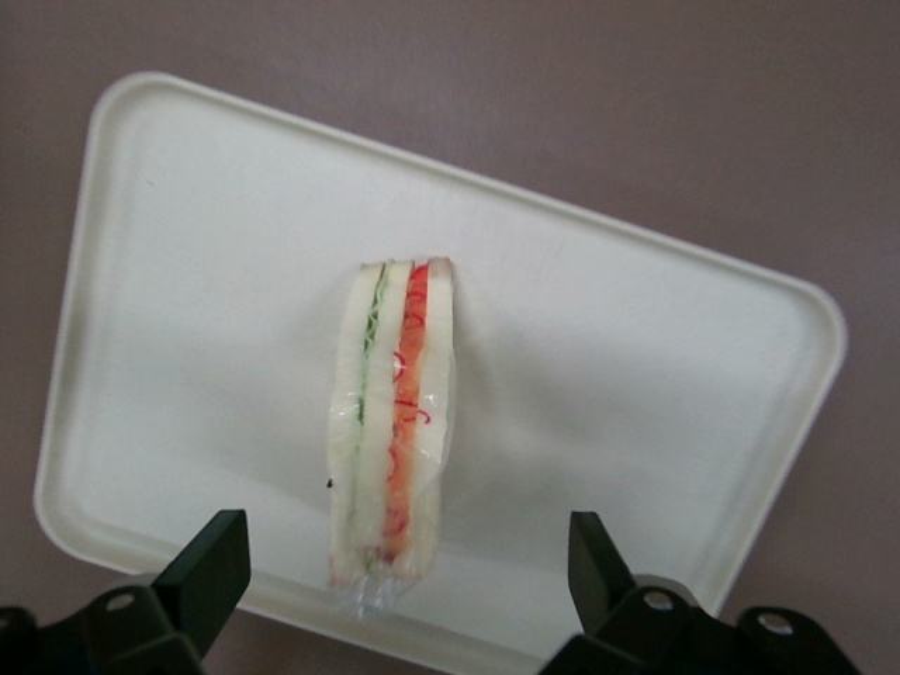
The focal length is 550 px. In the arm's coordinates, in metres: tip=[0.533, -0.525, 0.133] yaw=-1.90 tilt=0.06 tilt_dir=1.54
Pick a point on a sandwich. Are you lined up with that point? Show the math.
Sandwich: pixel (394, 436)
Spot straight below the gripper: (429, 453)
Gap right in the image ≈ -0.014 m
Gap up in the image ≈ 0.007 m
Image right, in the arm's axes = (cos(yaw), sin(yaw)) = (cos(-1.90), sin(-1.90)) = (-0.323, -0.946)
Image up, in the arm's axes = (-sin(yaw), cos(yaw)) = (0.946, -0.323)
Move = gap right * image right + gap up * image up = -0.014 * (-0.323, -0.946) + 0.007 * (0.946, -0.323) = (0.011, 0.011) m
Target = tip + move = (0.533, -0.525) + (0.011, 0.011) = (0.544, -0.514) m
Length of the move = sqrt(0.011^2 + 0.011^2) = 0.016 m
Lined up (within 0.02 m)? 0.016 < 0.02, so yes
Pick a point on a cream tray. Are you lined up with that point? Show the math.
Cream tray: pixel (633, 366)
Spot straight below the gripper: (429, 453)
Gap right in the image ≈ 0.098 m
Gap up in the image ≈ 0.019 m
Image right, in the arm's axes = (cos(yaw), sin(yaw)) = (cos(-1.90), sin(-1.90)) = (-0.323, -0.946)
Image up, in the arm's axes = (-sin(yaw), cos(yaw)) = (0.946, -0.323)
Move = gap right * image right + gap up * image up = 0.098 * (-0.323, -0.946) + 0.019 * (0.946, -0.323) = (-0.014, -0.099) m
Target = tip + move = (0.533, -0.525) + (-0.014, -0.099) = (0.519, -0.624) m
Length of the move = sqrt((-0.014)^2 + (-0.099)^2) = 0.100 m
Lined up (within 0.02 m)? 0.100 >= 0.02, so no
